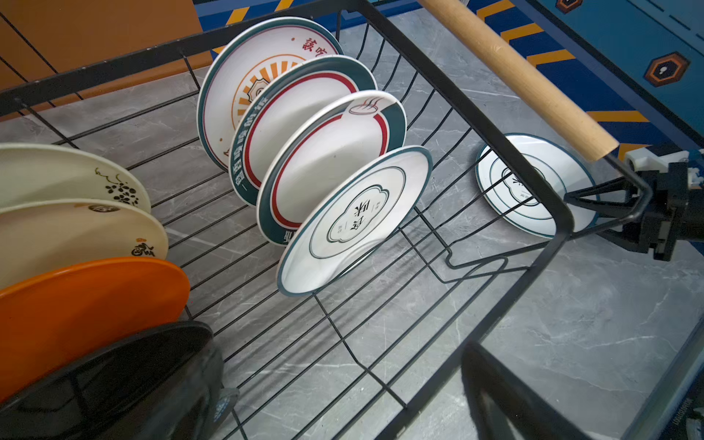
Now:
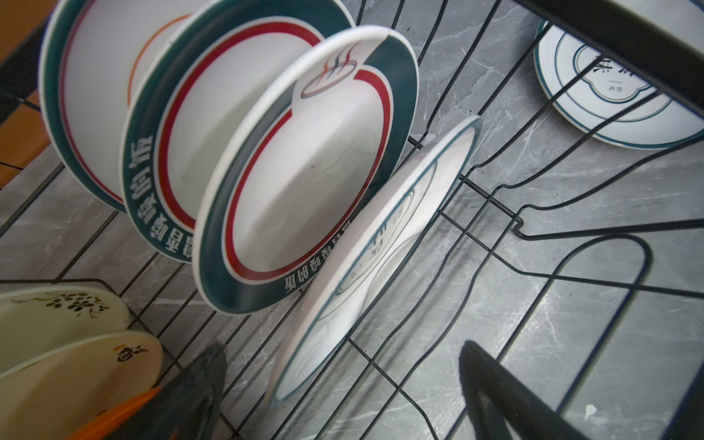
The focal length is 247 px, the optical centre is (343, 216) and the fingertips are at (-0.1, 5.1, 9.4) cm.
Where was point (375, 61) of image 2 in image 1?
[386, 113]
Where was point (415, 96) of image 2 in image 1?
[401, 144]
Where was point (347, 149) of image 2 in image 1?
[355, 157]
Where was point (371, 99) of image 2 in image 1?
[377, 134]
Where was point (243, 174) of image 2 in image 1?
[307, 136]
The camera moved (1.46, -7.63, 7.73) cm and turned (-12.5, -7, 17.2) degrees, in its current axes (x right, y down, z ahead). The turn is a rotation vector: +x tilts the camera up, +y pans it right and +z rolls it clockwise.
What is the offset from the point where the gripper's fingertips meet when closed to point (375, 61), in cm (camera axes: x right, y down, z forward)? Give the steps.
Same point in image 1: (386, 113)
Lens distortion: small, but non-square pixels can throw off triangulation
Depth by eye ~ 12.5 cm
Right of the camera ~ 1.7 cm
Down from the camera ~ -7.3 cm
Offset = (right, down, depth) - fingertips = (1.7, -7.3, 12.5) - (-0.1, 5.1, 9.4) = (1.8, -12.4, 3.1) cm
Between the fingers? no
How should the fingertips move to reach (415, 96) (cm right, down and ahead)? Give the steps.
Same point in image 1: (401, 144)
Lens distortion: small
With the camera's turn undone = (401, 144) rotated by (12.5, 7, -17.2) degrees = (405, 56)
Shift in y = 56 - 96 = -40 px
Pixels from centre = 56 - 216 = -160 px
Depth = (focal length * move down - pixels from centre * move ahead) / shift = (247 * (-7.63) - (-160) * 7.73) / (-40) = (-1884.61 - (-1236.8)) / (-40) = -647.81 / (-40) = 16.2 cm
Right of the camera ~ 4.8 cm
Down from the camera ~ -7.4 cm
Offset = (right, down, depth) - fingertips = (4.8, -7.4, 16.2) - (-0.1, 5.1, 9.4) = (4.9, -12.5, 6.8) cm
Between the fingers? no
